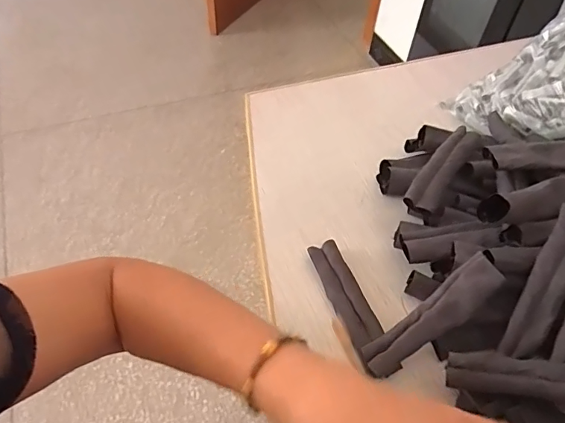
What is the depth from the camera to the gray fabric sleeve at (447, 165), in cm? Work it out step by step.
Edge pixels: (465, 127), (413, 211)
Physical size parallel to the image plane ≈ 11.4 cm
Apparent size = √((465 - 413)² + (211 - 127)²) = 99 px
Focal length ≈ 450 px
Depth = focal length × physical size / apparent size = 450 × 11.4 / 99 = 51.8 cm
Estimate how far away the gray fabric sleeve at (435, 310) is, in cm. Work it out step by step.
Edge pixels: (370, 371), (495, 267)
Physical size parallel to the image plane ≈ 15.2 cm
Apparent size = √((495 - 370)² + (371 - 267)²) = 163 px
Depth = focal length × physical size / apparent size = 450 × 15.2 / 163 = 42.0 cm
